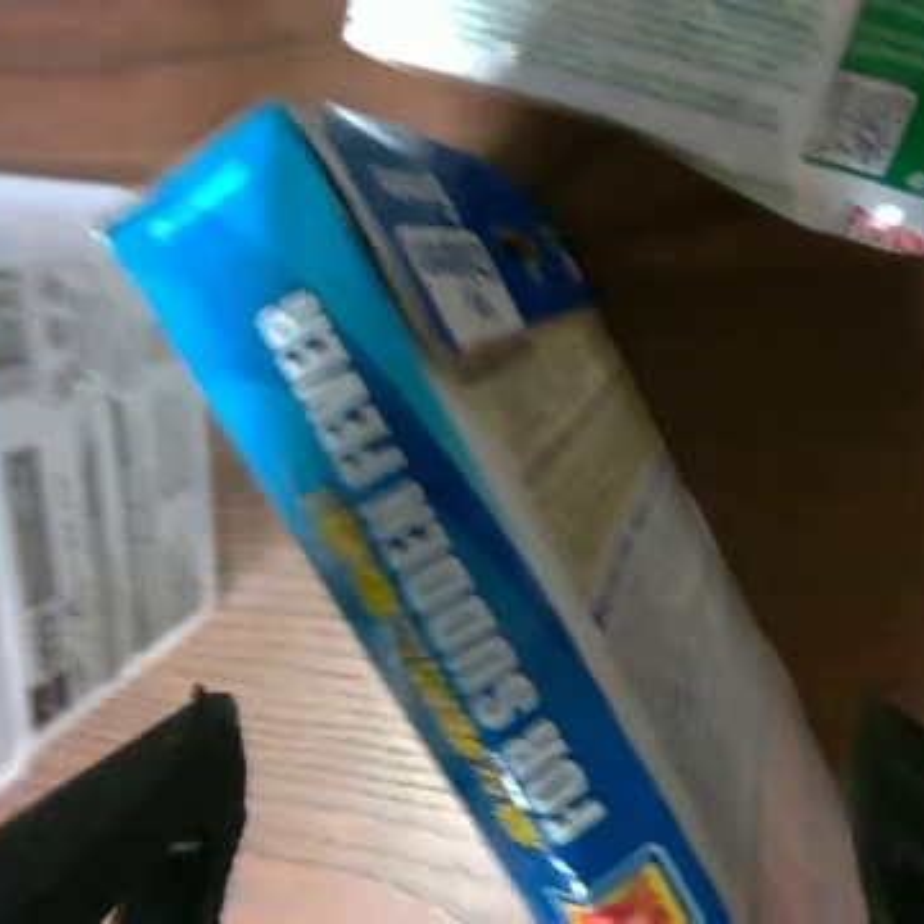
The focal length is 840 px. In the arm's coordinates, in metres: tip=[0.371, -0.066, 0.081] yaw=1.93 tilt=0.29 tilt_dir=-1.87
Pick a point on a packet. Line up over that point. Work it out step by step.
Packet: at (809, 80)
Going straight down, the gripper lands at: (542, 764)
Offset right in the image ~ 0.027 m
Offset up in the image ~ 0.087 m
Image right, in the arm's axes = (cos(yaw), sin(yaw)) = (cos(1.93), sin(1.93)) = (-0.352, 0.936)
Image up, in the arm's axes = (-sin(yaw), cos(yaw)) = (-0.936, -0.352)
Move = offset right * image right + offset up * image up = 0.027 * (-0.352, 0.936) + 0.087 * (-0.936, -0.352) = (-0.091, -0.005) m
Target = tip + move = (0.371, -0.066) + (-0.091, -0.005) = (0.280, -0.071) m
Distance to move = sqrt((-0.091)**2 + (-0.005)**2) = 0.091 m
Lined up before the move (within 0.02 m)? 0.091 >= 0.02, so no
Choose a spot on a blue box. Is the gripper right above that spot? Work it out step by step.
Blue box: at (504, 550)
Going straight down, the gripper lands at: (542, 764)
Offset right in the image ~ -0.004 m
Offset up in the image ~ 0.027 m
Image right, in the arm's axes = (cos(yaw), sin(yaw)) = (cos(1.93), sin(1.93)) = (-0.352, 0.936)
Image up, in the arm's axes = (-sin(yaw), cos(yaw)) = (-0.936, -0.352)
Move = offset right * image right + offset up * image up = -0.004 * (-0.352, 0.936) + 0.027 * (-0.936, -0.352) = (-0.024, -0.013) m
Target = tip + move = (0.371, -0.066) + (-0.024, -0.013) = (0.347, -0.079) m
Distance to move = sqrt((-0.024)**2 + (-0.013)**2) = 0.027 m
Lined up (within 0.02 m)? 0.027 >= 0.02, so no
